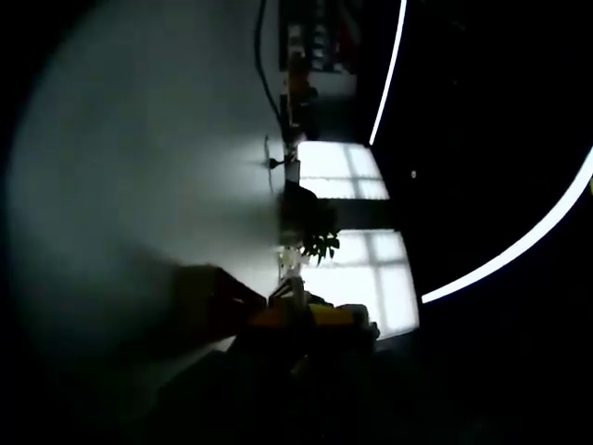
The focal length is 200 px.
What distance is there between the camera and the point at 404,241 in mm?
3050

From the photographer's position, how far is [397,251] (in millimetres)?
2988

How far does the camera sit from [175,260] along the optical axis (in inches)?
5.15

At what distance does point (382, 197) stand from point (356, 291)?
6.166 feet

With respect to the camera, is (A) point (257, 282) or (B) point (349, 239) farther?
(B) point (349, 239)

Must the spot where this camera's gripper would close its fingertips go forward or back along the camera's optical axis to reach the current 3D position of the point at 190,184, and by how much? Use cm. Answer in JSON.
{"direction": "forward", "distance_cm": 3.4}

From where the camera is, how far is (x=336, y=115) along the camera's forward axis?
4869 millimetres

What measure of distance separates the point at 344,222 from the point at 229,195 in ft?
9.937

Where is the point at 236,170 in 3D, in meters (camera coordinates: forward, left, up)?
(0.309, 0.111, 0.085)

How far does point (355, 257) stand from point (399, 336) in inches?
61.57

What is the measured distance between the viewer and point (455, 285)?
1702 mm

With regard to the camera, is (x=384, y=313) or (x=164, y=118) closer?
(x=164, y=118)

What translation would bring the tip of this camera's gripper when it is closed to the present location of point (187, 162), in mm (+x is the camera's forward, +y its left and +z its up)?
(25, 102, 103)

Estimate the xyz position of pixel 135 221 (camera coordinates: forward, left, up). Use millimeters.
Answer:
(85, 101, -1)

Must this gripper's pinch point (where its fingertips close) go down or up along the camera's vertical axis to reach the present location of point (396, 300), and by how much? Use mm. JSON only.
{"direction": "down", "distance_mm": 1222}

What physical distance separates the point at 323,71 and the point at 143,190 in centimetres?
514.1

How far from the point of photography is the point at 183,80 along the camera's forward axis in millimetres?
112

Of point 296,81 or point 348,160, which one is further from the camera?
point 348,160

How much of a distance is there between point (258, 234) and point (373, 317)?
2.726 m

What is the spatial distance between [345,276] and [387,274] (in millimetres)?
726

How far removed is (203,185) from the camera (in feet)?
0.617

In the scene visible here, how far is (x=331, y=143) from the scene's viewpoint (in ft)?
14.181

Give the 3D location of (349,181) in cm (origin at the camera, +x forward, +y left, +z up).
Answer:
(371.0, -94.9, 77.3)

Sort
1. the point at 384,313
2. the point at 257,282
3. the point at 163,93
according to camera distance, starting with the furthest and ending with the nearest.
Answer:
the point at 384,313 → the point at 257,282 → the point at 163,93

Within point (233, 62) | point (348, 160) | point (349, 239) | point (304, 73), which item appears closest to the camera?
point (233, 62)

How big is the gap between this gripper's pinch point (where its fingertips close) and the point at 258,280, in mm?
408

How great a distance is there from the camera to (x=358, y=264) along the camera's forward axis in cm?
288.1
